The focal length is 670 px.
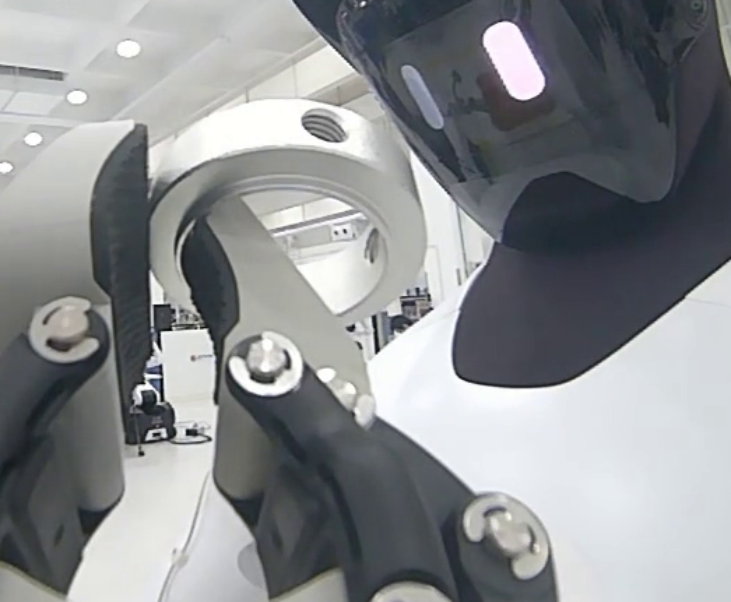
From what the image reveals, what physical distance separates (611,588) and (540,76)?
19.9 centimetres

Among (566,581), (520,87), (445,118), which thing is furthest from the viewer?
(445,118)

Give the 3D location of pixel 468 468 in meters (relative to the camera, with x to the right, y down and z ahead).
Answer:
(0.040, 0.068, 0.313)

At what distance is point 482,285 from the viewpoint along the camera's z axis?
0.390 m

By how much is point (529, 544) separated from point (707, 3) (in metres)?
0.317

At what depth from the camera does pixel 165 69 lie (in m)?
6.954

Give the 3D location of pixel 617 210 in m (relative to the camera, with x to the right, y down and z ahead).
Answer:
(0.115, -0.044, 0.352)

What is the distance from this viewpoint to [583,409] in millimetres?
300

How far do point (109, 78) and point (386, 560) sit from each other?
773.3 cm

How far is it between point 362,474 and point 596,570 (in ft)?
0.687

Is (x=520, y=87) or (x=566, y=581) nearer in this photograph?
(x=566, y=581)

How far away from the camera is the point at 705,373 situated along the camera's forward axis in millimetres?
291

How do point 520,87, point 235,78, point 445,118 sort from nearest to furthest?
point 520,87 < point 445,118 < point 235,78

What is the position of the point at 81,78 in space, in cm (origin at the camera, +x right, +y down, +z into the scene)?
(-303.2, -241.8, 670.2)

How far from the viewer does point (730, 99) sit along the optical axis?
0.360 m

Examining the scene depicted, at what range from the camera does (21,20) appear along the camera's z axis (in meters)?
5.604

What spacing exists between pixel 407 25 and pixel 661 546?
0.760 feet

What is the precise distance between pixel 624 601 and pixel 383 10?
0.843 ft

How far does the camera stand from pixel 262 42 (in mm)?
6815

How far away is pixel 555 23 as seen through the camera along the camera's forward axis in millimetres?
299

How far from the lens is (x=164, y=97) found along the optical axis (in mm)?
7347

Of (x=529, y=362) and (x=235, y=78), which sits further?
(x=235, y=78)

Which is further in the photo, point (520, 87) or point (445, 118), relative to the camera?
point (445, 118)
